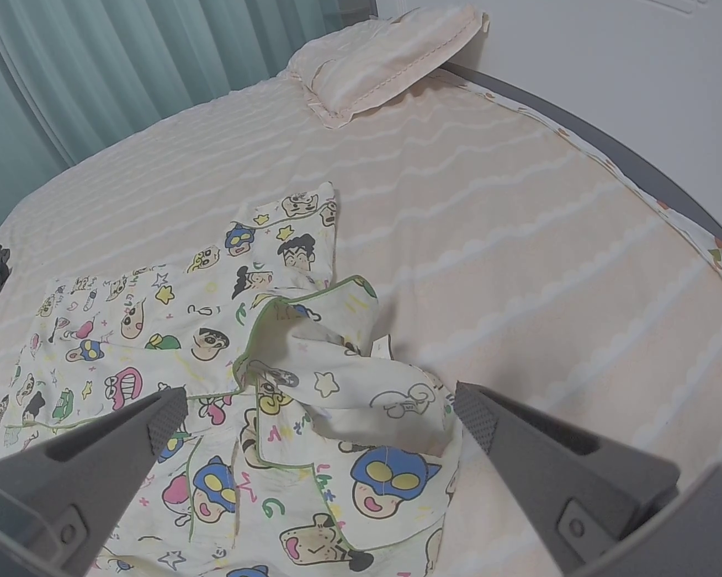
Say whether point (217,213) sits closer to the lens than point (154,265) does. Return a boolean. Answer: false
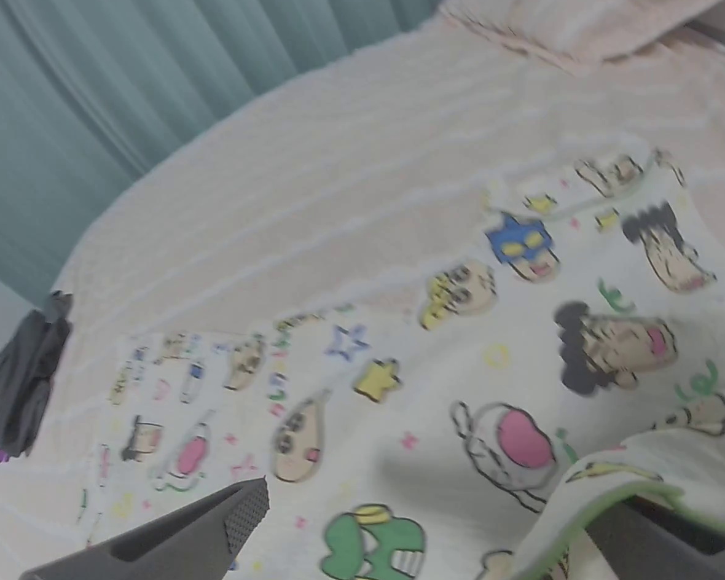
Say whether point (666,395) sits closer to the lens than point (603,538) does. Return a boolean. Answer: false
